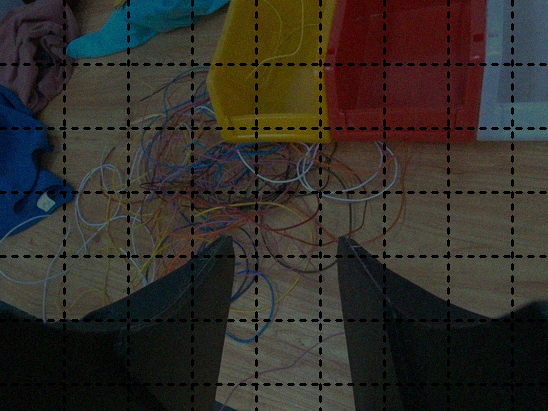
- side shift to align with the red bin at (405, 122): right by 4 in
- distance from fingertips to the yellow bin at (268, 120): 9 in
